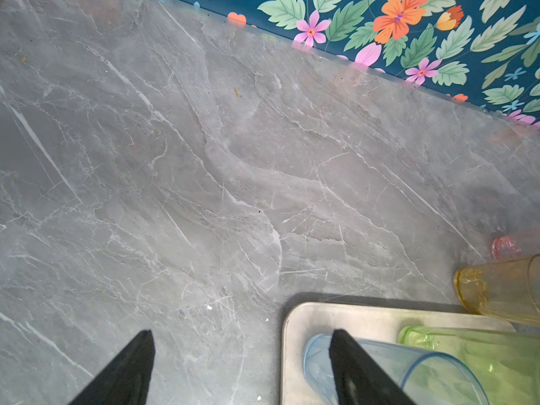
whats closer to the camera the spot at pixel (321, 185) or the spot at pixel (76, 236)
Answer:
The spot at pixel (76, 236)
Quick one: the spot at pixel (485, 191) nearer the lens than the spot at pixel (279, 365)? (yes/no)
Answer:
No
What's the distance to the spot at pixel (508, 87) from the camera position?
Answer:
21.8 in
